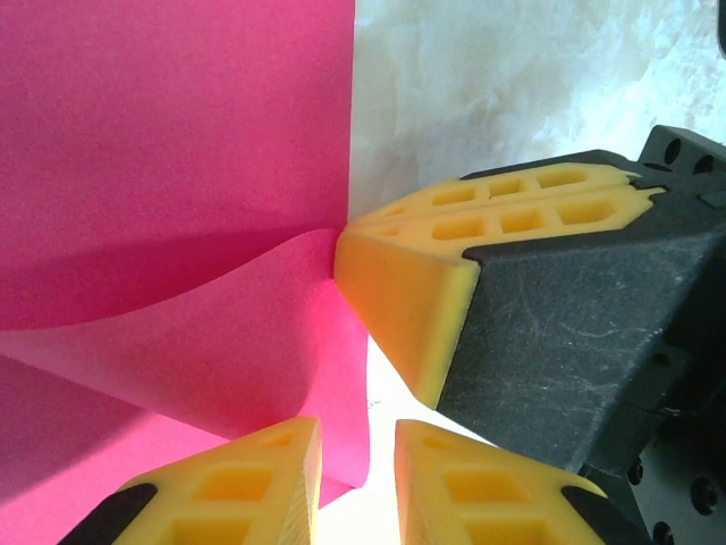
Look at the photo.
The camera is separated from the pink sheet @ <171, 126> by 8.0 centimeters.
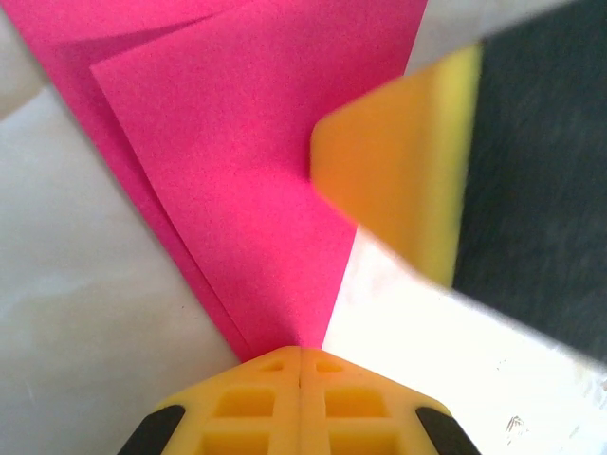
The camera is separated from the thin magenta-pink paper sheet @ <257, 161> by 7.8 centimeters.
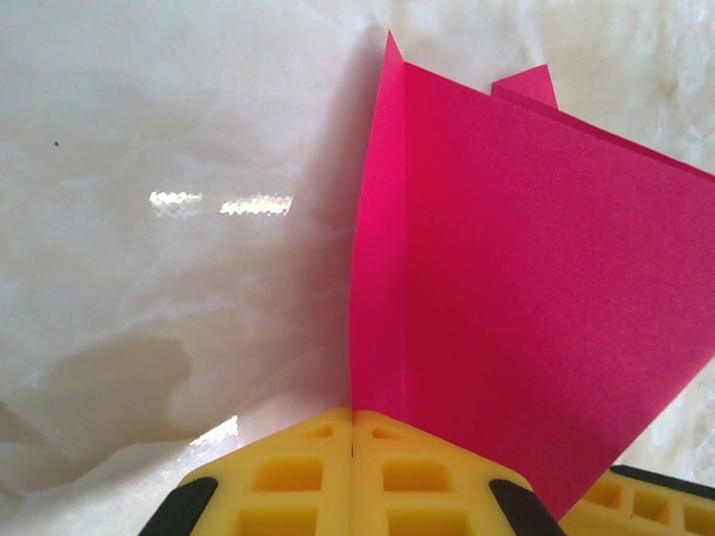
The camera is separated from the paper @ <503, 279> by 10.0 centimeters.
